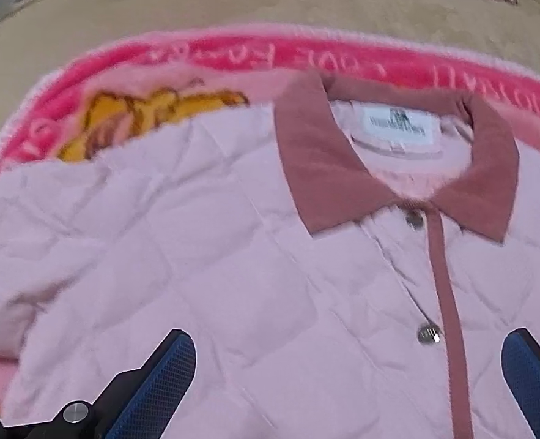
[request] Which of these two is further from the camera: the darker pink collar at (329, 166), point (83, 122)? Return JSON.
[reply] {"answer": "point (83, 122)"}
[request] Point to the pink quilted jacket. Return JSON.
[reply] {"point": [285, 306]}
